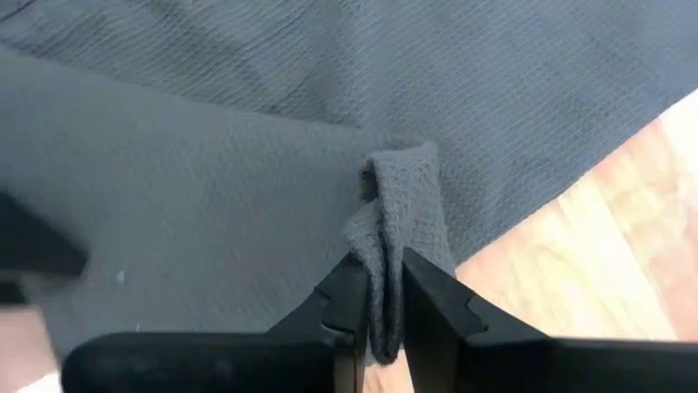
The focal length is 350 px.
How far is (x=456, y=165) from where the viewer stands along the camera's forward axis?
0.544 feet

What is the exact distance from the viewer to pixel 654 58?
174 mm

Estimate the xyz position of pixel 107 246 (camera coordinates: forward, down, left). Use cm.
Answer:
(15.4, 2.0, 10.6)

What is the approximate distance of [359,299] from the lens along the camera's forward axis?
70 millimetres

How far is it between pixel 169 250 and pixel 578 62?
214mm

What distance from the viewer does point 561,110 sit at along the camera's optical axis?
0.17 meters

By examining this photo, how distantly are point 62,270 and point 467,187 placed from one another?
0.544 ft

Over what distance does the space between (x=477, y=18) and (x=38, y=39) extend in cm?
21.6

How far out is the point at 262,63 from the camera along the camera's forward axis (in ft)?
0.56

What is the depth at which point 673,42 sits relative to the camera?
0.17m

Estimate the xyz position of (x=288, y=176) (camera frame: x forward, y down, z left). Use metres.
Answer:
(0.160, -0.010, 0.027)

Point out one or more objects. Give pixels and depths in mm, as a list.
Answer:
- towel [398, 207]: 116 mm

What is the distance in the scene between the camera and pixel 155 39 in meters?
0.17

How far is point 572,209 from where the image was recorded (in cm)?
17.4

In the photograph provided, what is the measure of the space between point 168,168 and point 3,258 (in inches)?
2.52
